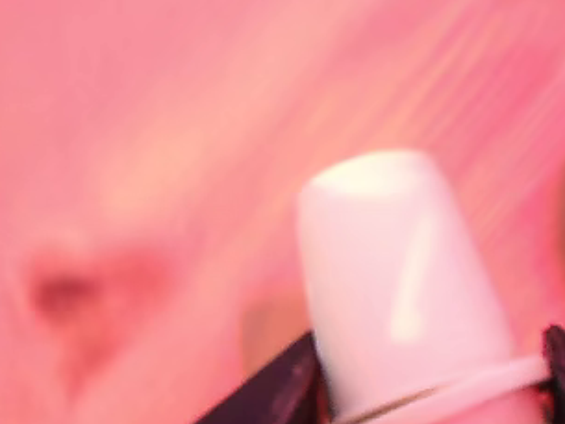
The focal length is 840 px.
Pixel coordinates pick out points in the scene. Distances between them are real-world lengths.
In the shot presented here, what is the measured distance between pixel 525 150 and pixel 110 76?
0.102m

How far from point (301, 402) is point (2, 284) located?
0.106 meters

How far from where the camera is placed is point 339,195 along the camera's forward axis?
12.4cm

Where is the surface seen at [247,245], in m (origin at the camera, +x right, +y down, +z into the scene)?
(-0.008, 0.008, 0.196)

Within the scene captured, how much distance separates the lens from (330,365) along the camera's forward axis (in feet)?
0.391

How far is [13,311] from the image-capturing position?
19.5 centimetres

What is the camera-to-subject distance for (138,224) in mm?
199

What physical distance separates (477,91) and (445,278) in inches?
4.01

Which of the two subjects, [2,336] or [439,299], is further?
[2,336]

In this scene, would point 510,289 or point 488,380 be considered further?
point 510,289

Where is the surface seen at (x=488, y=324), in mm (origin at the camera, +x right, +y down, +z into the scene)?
(27, 15, 111)

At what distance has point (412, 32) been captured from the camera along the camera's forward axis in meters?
0.209

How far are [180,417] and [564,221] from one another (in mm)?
97

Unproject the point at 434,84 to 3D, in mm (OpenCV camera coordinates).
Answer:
(37, -32, 205)

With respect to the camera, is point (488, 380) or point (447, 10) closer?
point (488, 380)

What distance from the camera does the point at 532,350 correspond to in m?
0.185

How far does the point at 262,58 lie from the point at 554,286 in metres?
0.090

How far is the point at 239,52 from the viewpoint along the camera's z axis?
0.210 metres

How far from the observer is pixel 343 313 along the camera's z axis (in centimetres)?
11.7

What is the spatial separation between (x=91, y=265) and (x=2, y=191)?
28 millimetres

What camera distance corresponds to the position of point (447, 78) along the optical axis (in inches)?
8.07
